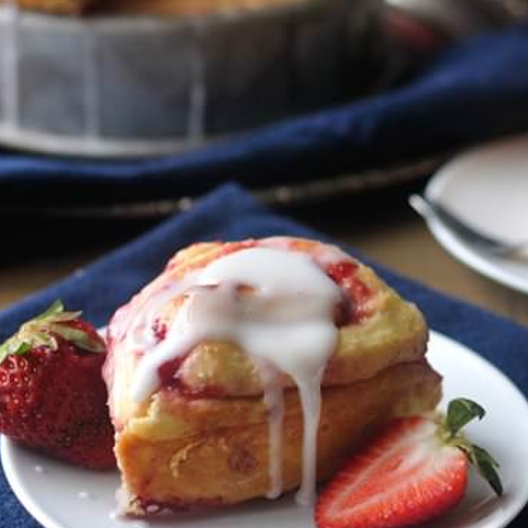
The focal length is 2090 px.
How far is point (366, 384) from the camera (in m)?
0.628
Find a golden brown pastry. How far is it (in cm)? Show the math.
Pixel: (256, 372)
Endpoints: (114, 423), (419, 312)
Size in pixels = √((419 − 114)² + (423 − 312)²) = 325 px
Real size ≈ 9.6 cm
Distance from the camera = focal length × real size / size in pixels = 2090 × 9.6 / 325 = 61.7 cm
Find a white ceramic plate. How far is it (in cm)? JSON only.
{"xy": [282, 525], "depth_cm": 61.3}
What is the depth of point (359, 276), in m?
0.644
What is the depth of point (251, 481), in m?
0.622
